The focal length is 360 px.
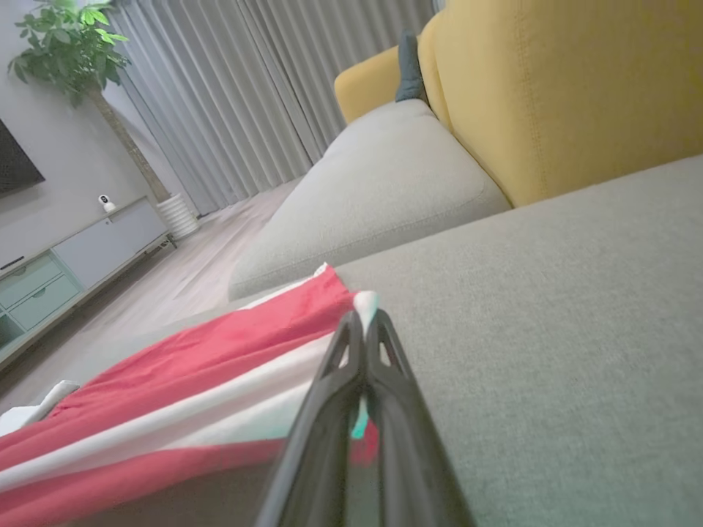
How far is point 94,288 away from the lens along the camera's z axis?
2.364 m

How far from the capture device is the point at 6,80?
2597mm

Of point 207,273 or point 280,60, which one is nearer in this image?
point 207,273

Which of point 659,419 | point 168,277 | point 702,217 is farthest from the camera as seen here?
point 168,277

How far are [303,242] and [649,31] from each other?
0.558 metres

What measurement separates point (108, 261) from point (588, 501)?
9.753 ft

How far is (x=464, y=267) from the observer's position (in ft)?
1.036

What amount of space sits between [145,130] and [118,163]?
2.059 ft

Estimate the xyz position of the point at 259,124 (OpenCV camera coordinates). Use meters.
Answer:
(-0.917, -1.390, 3.751)

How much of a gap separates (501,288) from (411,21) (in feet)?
11.985

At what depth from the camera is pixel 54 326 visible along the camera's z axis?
2239mm

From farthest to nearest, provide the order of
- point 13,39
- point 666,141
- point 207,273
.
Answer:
point 13,39, point 207,273, point 666,141

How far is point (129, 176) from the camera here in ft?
11.084

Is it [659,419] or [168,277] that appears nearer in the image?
[659,419]

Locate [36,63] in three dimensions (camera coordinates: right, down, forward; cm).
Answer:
(-237.1, -151.3, 278.8)

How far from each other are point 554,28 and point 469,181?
0.258 meters

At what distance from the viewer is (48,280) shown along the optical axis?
2115mm

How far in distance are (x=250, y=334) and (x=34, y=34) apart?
12.417 ft

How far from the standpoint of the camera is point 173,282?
7.456ft

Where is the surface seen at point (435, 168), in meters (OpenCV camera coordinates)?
(0.167, -0.188, 0.731)

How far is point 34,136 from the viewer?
267.1 centimetres

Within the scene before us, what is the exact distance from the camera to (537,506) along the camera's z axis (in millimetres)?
141

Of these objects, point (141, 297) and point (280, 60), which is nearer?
point (141, 297)
